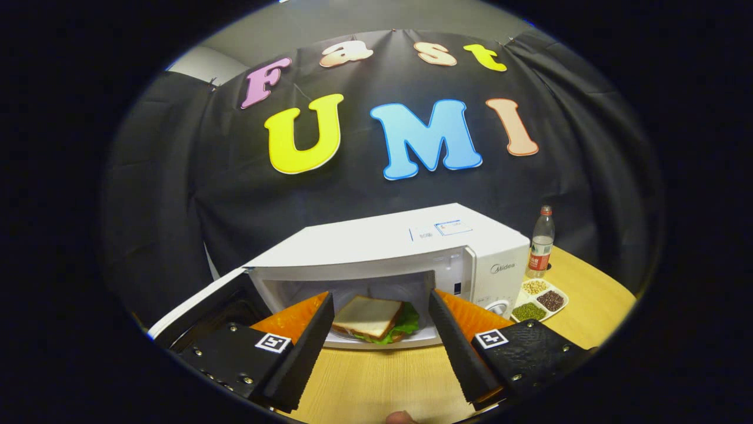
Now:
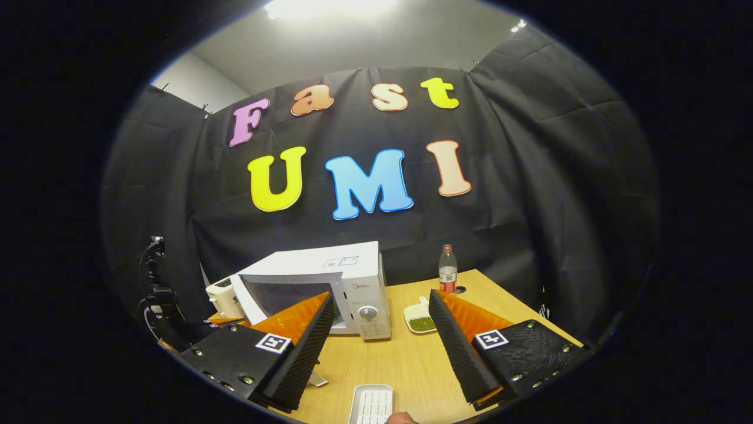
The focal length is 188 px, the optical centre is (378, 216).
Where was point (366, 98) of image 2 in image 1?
[409, 52]
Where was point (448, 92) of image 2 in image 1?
[493, 57]
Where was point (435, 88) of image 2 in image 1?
[479, 52]
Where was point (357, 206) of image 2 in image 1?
[415, 162]
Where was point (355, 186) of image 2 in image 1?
[411, 138]
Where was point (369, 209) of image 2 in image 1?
[431, 166]
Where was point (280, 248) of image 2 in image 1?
[310, 223]
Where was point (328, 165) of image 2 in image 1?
[374, 112]
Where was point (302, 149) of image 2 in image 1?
[339, 97]
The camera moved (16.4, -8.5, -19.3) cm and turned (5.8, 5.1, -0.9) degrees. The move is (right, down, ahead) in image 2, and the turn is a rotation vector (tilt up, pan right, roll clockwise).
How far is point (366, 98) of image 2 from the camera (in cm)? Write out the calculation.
Same point in image 1: (409, 52)
Lens distortion: too large to triangulate
Estimated depth ≈ 81.5 cm
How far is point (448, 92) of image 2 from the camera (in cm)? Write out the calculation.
Same point in image 1: (493, 57)
Lens distortion: too large to triangulate
Estimated depth ≈ 81.4 cm
